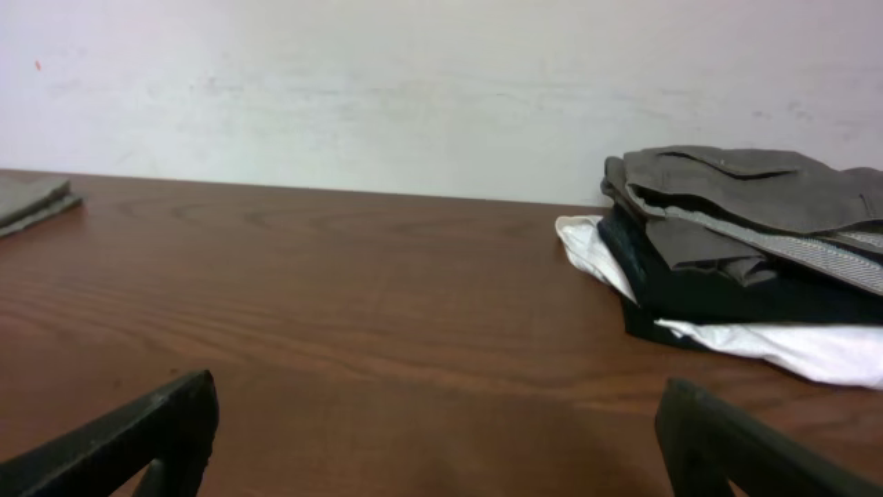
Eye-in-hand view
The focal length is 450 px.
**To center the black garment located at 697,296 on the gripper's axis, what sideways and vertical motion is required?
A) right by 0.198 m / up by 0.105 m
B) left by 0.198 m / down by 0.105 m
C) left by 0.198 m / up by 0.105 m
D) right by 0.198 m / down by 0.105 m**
D)

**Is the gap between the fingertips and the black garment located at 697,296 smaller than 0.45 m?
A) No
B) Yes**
B)

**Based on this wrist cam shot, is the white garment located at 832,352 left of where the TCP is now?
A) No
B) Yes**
A)

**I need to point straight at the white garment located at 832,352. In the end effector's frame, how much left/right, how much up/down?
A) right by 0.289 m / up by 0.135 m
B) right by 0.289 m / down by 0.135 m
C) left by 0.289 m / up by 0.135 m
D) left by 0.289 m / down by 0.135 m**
B)

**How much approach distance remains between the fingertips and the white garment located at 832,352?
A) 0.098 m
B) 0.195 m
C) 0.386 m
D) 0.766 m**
B)

